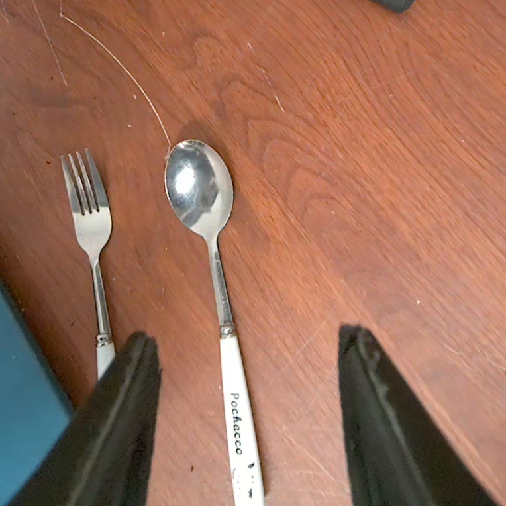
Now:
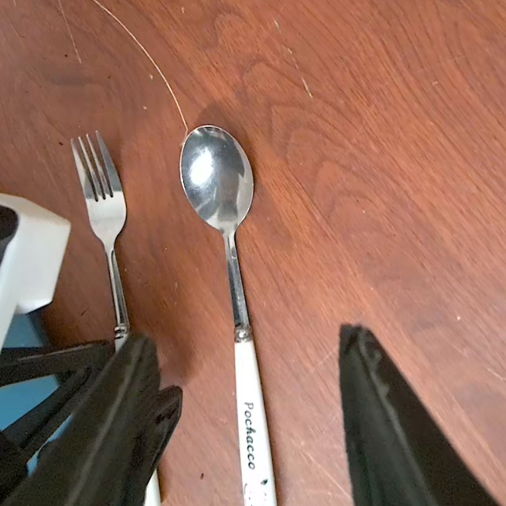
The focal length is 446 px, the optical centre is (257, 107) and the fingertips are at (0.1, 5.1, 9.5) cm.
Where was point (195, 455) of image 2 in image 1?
[185, 449]
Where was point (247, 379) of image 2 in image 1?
[232, 372]
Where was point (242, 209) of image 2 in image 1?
[223, 216]
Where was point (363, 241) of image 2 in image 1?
[333, 239]
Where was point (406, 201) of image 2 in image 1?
[369, 200]
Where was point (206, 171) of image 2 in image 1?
[189, 182]
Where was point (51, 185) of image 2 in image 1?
[39, 202]
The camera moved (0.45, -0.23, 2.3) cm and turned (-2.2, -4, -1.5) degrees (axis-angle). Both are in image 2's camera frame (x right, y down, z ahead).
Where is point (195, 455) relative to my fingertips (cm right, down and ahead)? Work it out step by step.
In image 1: (185, 449)
Lens distortion: small
Corrected for the turn = (185, 449) rotated by (2.2, 4, 1.5) degrees = (210, 418)
Disparity in y = 418 - 455 = -37 px
Pixels from centre = 418 - 107 = 311 px
Depth = (focal length * move down - pixels from centre * move ahead) / disparity = (446 * (-0.23) - 311 * 2.3) / (-37) = (-102.58 - 715.3) / (-37) = -817.88 / (-37) = 22.1 cm
Right of the camera: about -3.1 cm
Down from the camera: about 16.1 cm
Offset = (right, down, depth) - fingertips = (-3.1, 16.1, 22.1) - (0.1, 5.1, 9.5) = (-3.2, 11.0, 12.6) cm
If I closed now, would that point be between the fingertips? no
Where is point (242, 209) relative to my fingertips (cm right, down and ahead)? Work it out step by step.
In image 1: (223, 216)
Lens distortion: small, but non-square pixels can throw off triangulation
Depth: about 21.8 cm
Right of the camera: about -0.7 cm
Down from the camera: about 4.7 cm
Offset = (right, down, depth) - fingertips = (-0.7, 4.7, 21.8) - (0.1, 5.1, 9.5) = (-0.8, -0.4, 12.3) cm
If I closed now, would that point be between the fingertips? no
